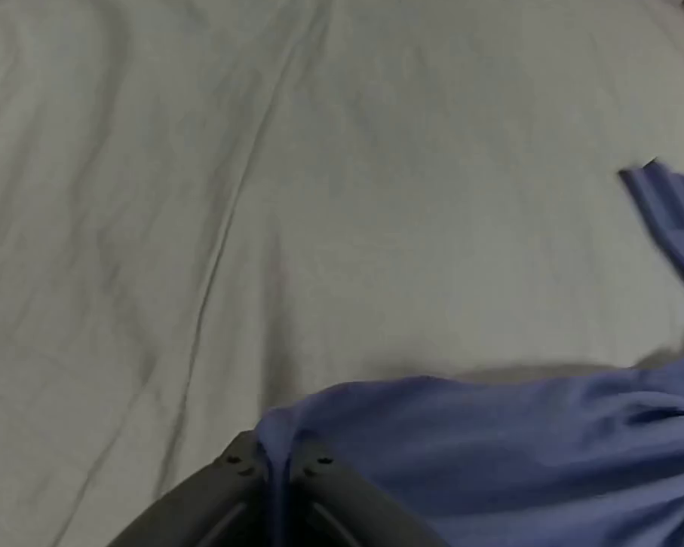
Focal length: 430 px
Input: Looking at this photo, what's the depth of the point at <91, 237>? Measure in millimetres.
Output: From the lens, the point at <91, 237> is about 177 millimetres away.
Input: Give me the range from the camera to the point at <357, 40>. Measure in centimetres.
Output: The z-distance from the camera to the point at <357, 40> is 28.9 centimetres.
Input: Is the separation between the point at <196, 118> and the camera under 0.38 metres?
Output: Yes.
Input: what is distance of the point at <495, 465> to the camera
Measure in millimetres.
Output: From where the picture was taken, the point at <495, 465> is about 154 millimetres away.
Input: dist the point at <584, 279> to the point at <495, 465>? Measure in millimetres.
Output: The segment joining the point at <584, 279> and the point at <495, 465> has a length of 114 millimetres.
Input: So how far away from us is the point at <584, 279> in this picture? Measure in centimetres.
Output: The point at <584, 279> has a depth from the camera of 21.0 centimetres.
